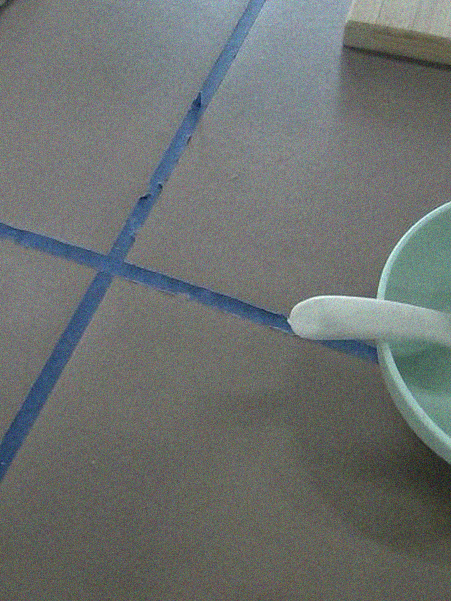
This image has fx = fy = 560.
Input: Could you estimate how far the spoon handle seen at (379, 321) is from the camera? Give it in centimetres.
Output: That's 22.5 cm.
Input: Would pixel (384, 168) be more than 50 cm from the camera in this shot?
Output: nope
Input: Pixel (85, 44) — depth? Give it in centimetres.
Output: Pixel (85, 44) sits about 39.3 cm away.
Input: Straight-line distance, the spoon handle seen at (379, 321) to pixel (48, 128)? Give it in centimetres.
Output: roughly 24.7 cm
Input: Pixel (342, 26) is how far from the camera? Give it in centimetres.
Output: Depth: 39.6 cm.
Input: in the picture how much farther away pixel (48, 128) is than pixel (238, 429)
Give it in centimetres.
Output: That's about 9.4 cm.
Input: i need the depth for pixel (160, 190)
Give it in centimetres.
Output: Depth: 33.0 cm.
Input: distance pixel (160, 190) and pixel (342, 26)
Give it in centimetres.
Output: Somewhere around 18.4 cm.
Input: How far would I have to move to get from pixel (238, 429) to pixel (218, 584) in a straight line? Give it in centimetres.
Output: About 6.8 cm apart.
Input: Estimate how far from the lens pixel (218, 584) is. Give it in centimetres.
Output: Pixel (218, 584) sits about 22.9 cm away.
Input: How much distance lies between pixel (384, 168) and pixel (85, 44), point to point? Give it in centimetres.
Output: Estimated: 22.2 cm.
